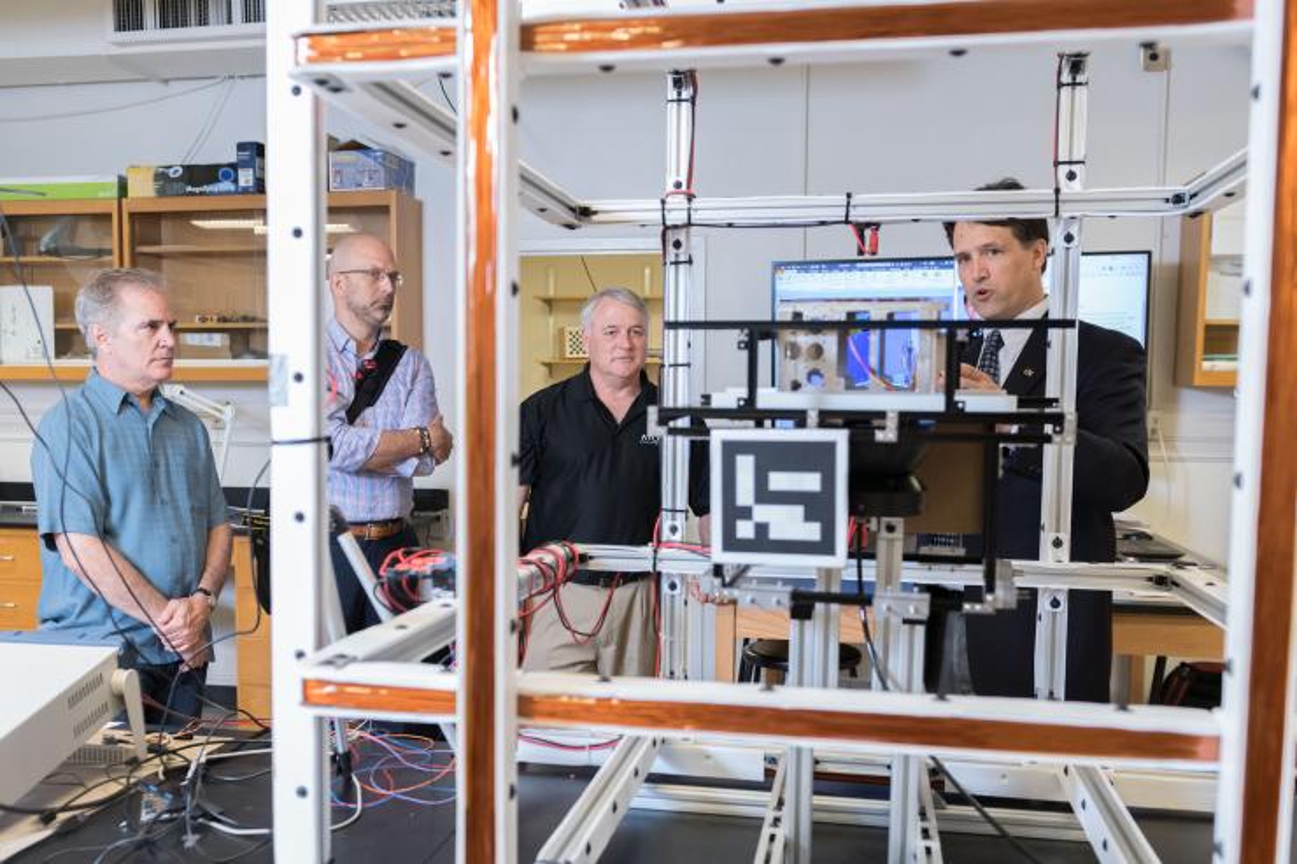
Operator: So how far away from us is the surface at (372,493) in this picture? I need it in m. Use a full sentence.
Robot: In camera coordinates, the surface at (372,493) has a depth of 3.689 m.
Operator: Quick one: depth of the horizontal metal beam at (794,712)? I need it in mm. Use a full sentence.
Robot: The depth of the horizontal metal beam at (794,712) is 1659 mm.
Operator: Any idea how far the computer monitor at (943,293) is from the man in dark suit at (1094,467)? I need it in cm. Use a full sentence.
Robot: In the real scene, the computer monitor at (943,293) and the man in dark suit at (1094,467) are separated by 222.3 cm, point to point.
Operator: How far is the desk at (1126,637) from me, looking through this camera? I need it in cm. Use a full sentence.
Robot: The z-distance from the camera to the desk at (1126,637) is 368.0 cm.
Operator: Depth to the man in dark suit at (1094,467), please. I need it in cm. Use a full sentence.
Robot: Along the camera's viewing axis, the man in dark suit at (1094,467) is 247.4 cm out.
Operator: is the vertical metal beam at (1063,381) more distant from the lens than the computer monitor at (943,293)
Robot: no
